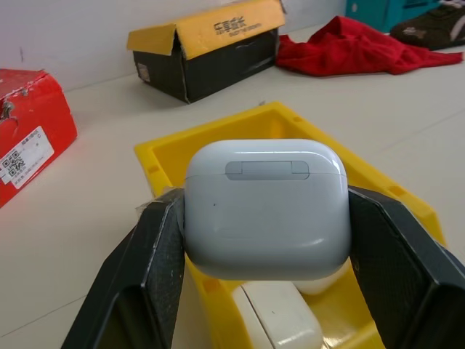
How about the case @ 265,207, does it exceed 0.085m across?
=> No.
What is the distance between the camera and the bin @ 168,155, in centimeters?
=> Approximately 23.1cm.
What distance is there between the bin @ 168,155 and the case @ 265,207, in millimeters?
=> Approximately 161mm.
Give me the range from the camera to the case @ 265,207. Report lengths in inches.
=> Approximately 3.3in.
